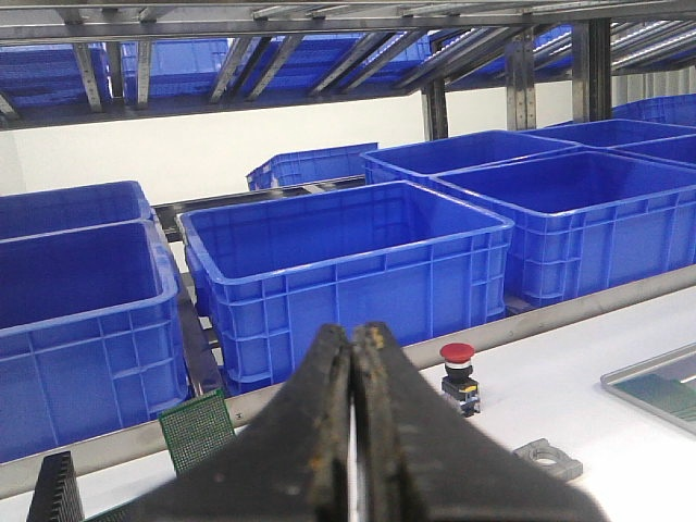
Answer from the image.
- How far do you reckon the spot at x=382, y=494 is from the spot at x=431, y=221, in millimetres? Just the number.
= 891
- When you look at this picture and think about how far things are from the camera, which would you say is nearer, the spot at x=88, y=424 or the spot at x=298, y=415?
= spot at x=298, y=415
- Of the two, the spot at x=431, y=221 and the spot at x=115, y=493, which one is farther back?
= spot at x=431, y=221
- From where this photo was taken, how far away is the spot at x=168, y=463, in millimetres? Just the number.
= 586
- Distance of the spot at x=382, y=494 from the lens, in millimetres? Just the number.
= 79
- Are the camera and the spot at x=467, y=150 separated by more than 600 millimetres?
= yes
